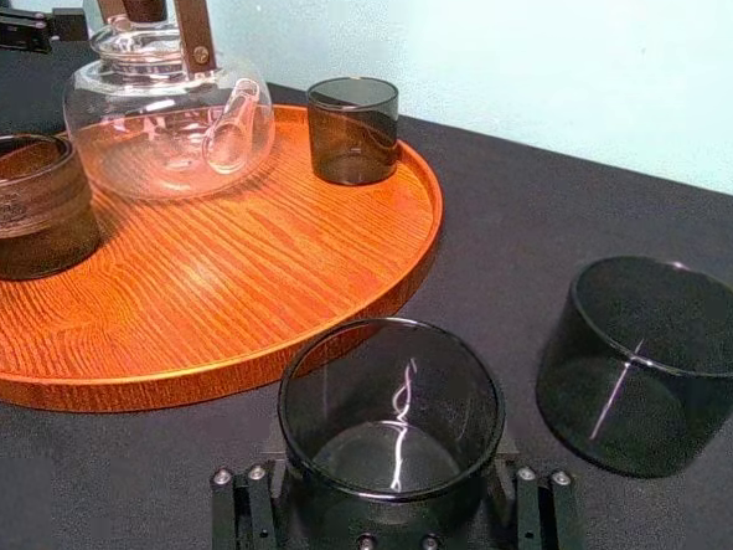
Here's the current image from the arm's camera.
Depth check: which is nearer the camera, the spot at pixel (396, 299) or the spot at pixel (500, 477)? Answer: the spot at pixel (500, 477)
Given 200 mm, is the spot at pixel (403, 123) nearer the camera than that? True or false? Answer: False.
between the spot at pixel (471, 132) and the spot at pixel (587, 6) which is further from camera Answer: My answer is the spot at pixel (471, 132).
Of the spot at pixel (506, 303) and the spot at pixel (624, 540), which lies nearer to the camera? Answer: Closer: the spot at pixel (624, 540)
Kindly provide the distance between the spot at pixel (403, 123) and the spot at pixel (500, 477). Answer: I get 385 mm.
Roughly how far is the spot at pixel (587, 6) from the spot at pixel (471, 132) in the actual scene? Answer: About 131 mm apart.
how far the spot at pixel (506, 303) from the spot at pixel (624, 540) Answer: Approximately 125 mm.
